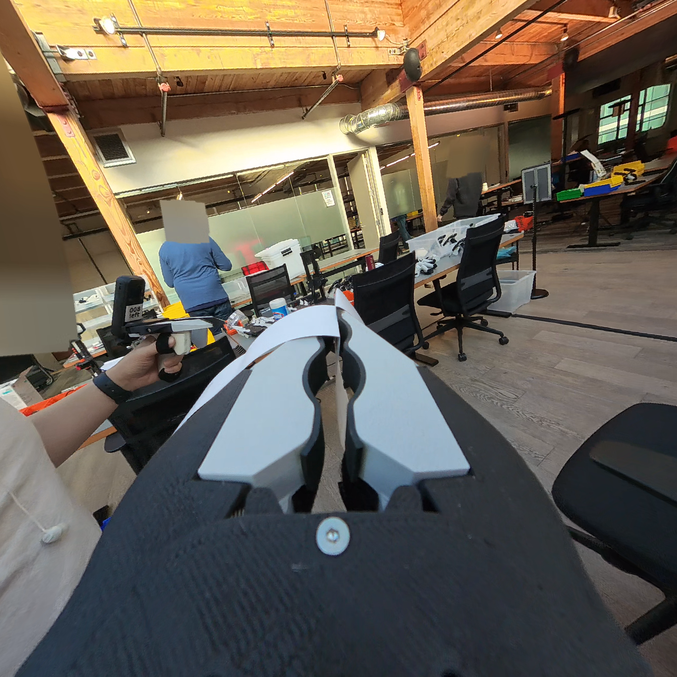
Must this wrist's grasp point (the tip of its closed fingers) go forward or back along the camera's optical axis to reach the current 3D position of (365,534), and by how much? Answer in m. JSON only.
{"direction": "back", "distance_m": 0.103}

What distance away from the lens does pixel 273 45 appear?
3512 mm

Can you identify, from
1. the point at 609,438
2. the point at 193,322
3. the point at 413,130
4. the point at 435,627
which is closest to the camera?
the point at 435,627

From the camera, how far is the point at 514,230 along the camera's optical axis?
115.22 inches

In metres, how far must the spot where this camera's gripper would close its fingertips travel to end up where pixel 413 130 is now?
6.140

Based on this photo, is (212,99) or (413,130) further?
(413,130)

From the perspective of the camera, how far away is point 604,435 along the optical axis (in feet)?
2.622

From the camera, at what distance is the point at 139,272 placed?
129.74 inches

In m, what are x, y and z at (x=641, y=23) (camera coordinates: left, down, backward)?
(-5.317, -5.527, -4.983)

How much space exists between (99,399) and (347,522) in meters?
0.588

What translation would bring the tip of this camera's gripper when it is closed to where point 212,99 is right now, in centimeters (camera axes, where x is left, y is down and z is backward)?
(193.2, -365.7, -420.4)

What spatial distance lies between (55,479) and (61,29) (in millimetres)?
4386

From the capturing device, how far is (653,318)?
2125 mm

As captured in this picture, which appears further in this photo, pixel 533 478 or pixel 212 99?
pixel 212 99

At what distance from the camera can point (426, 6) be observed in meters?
4.011

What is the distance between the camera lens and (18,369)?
3275mm

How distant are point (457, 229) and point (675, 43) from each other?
6689 millimetres

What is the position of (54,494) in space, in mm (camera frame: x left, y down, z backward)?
(353, 193, -353)

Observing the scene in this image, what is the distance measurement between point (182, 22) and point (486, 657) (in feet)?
16.014

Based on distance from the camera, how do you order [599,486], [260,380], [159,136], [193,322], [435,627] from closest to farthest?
[435,627], [260,380], [193,322], [599,486], [159,136]

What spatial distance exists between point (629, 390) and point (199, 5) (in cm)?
525.4

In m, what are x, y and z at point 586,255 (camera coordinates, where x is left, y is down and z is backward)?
(-3.212, -1.074, -3.673)

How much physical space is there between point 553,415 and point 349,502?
138.2cm

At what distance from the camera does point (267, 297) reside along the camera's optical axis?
2.933 m

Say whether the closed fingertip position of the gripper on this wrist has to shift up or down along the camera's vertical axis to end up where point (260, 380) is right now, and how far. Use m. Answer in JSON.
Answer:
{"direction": "down", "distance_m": 0.027}

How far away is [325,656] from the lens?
0.125 ft

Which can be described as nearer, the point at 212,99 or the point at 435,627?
the point at 435,627
